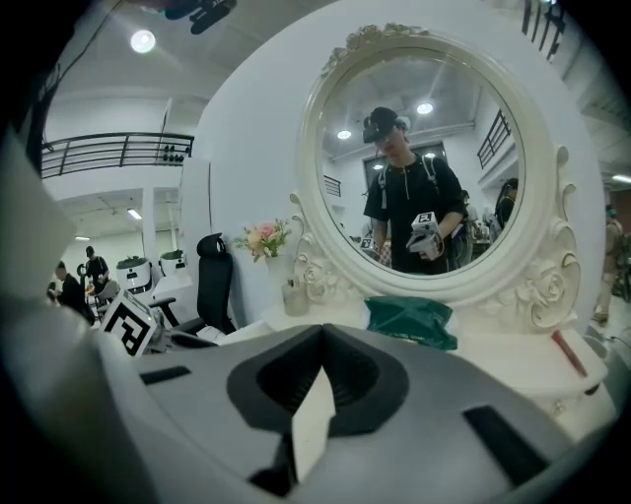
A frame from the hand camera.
Q1. At what distance from the camera does the surface at column 286, row 286 appear?
A1. about 0.37 m

Q2. quick check: the surface at column 351, row 186 or the surface at column 315, row 305 closer to cam?
A2. the surface at column 351, row 186

Q3. How far would I have to move to get from the surface at column 286, row 286 to the surface at column 310, row 119 in a straight line?
A3. about 0.46 m

Q4. I want to know how far the surface at column 270, row 261 is from the camera.
A4. about 0.47 m

